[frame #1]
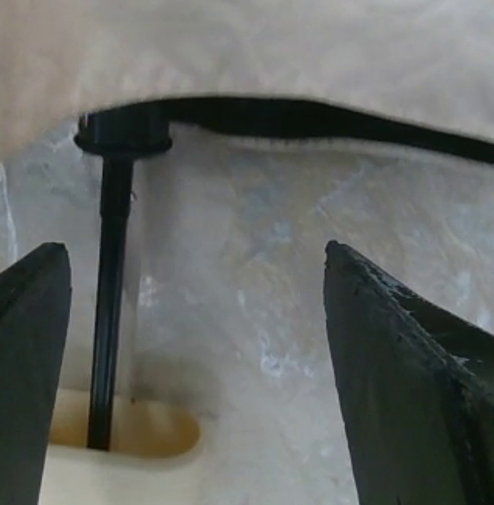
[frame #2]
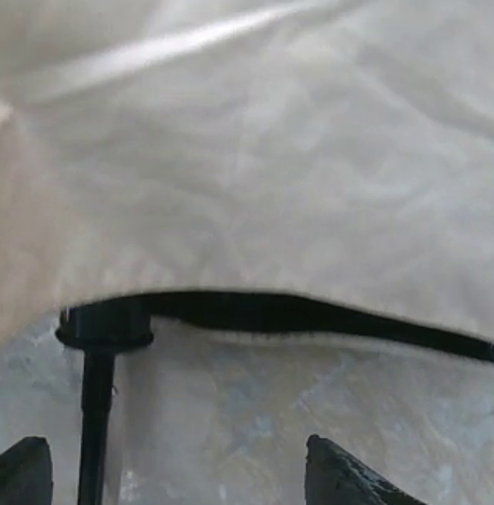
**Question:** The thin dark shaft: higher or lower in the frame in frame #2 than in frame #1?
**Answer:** lower

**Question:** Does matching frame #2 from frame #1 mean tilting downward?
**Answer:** no

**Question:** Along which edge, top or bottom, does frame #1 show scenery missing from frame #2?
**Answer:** bottom

